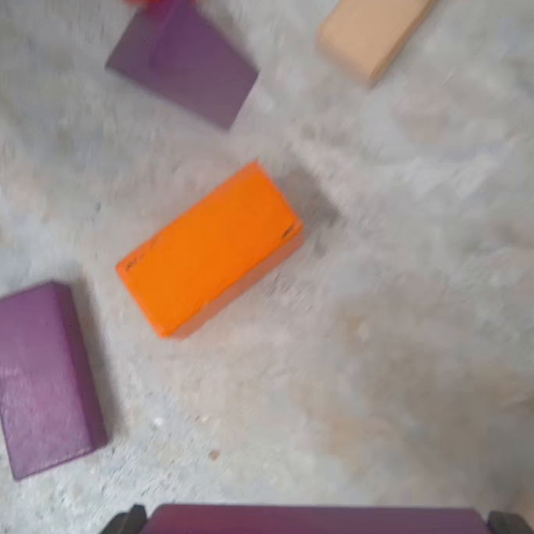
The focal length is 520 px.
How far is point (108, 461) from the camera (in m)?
0.19
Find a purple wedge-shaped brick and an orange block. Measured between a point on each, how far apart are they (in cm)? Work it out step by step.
Purple wedge-shaped brick: at (173, 53), depth ~ 19.2 cm
Orange block: at (220, 247), depth ~ 17.5 cm
Difference across the image ~ 6.9 cm
Depth difference = 19.2 - 17.5 = 1.7 cm
Distance = sqrt(difference across the image**2 + depth difference**2) = sqrt(6.9**2 + 1.7**2) = 7.1 cm
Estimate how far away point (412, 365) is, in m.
0.20
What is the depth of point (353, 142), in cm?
21.3
